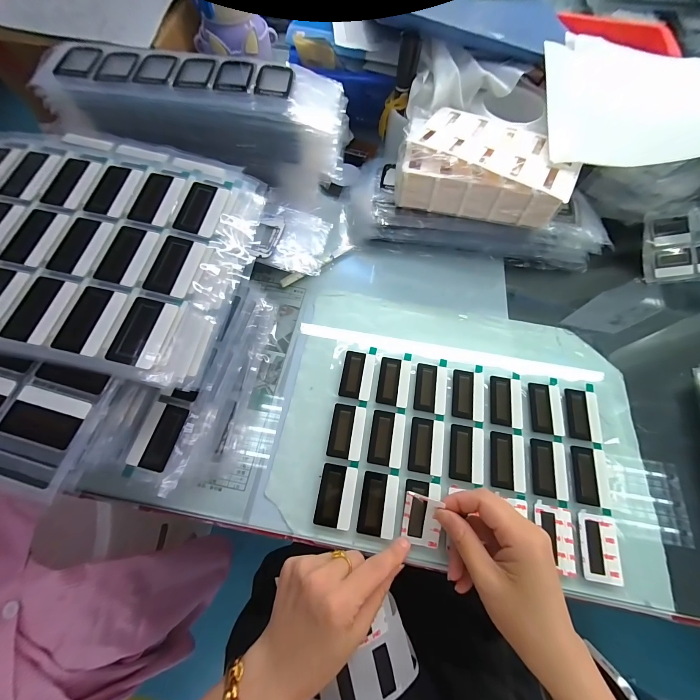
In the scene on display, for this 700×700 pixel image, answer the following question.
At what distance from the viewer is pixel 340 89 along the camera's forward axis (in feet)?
1.134

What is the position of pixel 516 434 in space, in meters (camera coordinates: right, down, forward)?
(0.175, 0.088, 0.314)

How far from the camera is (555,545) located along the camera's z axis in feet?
0.905

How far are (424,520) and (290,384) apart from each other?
7.52 inches

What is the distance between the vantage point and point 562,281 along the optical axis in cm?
146.6

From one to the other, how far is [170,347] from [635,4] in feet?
3.060

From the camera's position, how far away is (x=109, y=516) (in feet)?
1.474

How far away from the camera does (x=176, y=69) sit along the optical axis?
313 mm

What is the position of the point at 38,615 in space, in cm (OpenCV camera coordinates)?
(-38.6, 32.9, 37.1)

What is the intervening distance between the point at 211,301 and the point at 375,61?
422mm

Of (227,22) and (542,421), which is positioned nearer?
(542,421)

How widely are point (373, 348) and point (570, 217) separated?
29.4 centimetres

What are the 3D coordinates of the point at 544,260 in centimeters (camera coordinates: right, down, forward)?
(25.7, -11.8, 39.5)

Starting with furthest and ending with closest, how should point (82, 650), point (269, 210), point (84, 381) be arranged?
1. point (82, 650)
2. point (269, 210)
3. point (84, 381)

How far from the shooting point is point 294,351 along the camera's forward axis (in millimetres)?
353

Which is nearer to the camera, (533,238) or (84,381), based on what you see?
(84,381)

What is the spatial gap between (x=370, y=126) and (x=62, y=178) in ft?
1.385

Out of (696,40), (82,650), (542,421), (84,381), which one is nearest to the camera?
(84,381)

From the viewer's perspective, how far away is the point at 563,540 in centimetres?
27.7

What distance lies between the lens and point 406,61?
0.367 meters

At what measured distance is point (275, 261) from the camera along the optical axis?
1.093 feet

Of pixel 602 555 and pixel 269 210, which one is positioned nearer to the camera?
pixel 602 555

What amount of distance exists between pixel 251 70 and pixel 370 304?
0.282 meters
